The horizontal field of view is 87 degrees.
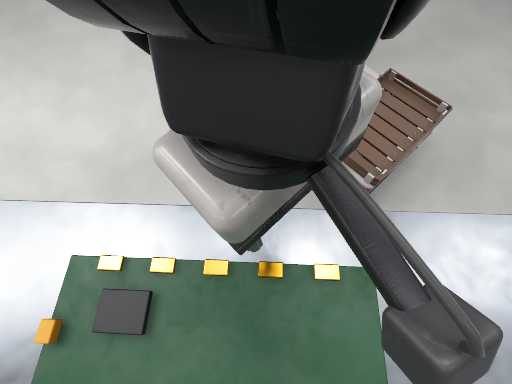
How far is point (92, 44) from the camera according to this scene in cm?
187.8

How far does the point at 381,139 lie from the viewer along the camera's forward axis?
3.800 feet

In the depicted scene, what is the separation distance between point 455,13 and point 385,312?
2.529 m

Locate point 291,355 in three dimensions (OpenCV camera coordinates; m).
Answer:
(0.044, 0.204, 0.337)

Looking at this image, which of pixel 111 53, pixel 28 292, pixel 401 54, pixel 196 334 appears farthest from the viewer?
pixel 111 53

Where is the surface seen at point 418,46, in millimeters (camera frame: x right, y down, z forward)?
(1044, -934, 1732)

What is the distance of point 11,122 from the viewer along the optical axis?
163.0 cm

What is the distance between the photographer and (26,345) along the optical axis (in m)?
0.371

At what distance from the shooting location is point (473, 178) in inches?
53.24

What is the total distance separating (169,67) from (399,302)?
0.098 metres

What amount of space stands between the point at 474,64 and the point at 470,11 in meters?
0.507

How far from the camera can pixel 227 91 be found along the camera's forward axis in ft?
0.240

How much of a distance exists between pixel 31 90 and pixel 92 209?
1.861 m

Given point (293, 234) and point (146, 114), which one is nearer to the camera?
point (293, 234)

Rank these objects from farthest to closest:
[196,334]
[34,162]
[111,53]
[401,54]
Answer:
[111,53] → [401,54] → [34,162] → [196,334]

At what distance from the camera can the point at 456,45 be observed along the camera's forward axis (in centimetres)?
172.1

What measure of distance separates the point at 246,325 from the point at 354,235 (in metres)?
0.313

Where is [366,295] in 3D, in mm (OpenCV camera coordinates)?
(148, 138, 360)

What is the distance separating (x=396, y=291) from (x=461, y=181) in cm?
160.4

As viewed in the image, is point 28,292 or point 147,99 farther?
point 147,99

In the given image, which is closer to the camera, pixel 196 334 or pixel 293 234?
pixel 196 334

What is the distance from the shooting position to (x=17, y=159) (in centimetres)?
152.1

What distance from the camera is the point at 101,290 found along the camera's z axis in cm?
37.8
